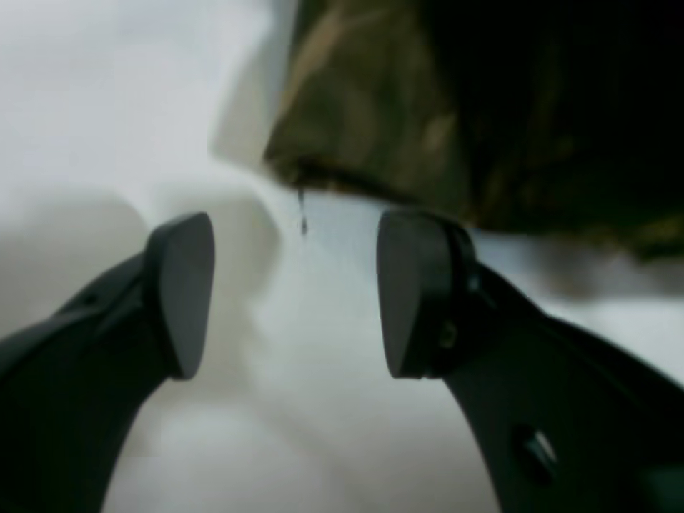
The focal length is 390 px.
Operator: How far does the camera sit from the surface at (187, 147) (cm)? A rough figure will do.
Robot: 16 cm.
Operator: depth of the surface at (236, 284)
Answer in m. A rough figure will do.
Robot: 0.17 m.
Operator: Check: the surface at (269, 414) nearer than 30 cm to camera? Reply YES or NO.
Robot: YES.
